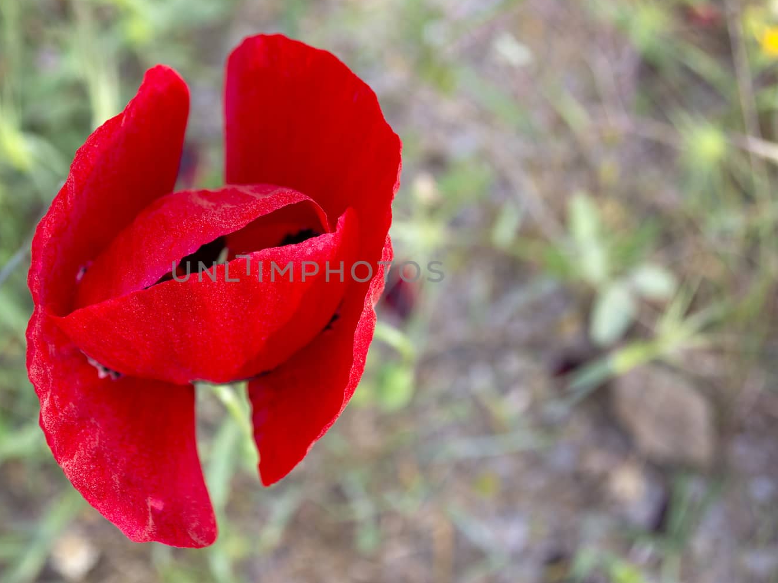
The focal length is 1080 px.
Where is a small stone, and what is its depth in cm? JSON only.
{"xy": [664, 417], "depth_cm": 26.1}
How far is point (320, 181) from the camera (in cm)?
13.9
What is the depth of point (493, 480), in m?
0.261
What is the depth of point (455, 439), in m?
0.264
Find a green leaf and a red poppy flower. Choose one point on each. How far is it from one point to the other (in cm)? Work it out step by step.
Green leaf: at (588, 238), depth ≈ 24.7 cm
Red poppy flower: at (228, 307), depth ≈ 12.4 cm
Difference across the image ≈ 7.4 cm
Depth difference = 24.7 - 12.4 = 12.3 cm
Distance = √(difference across the image² + depth difference²) = √(7.4² + 12.3²) = 14.4 cm
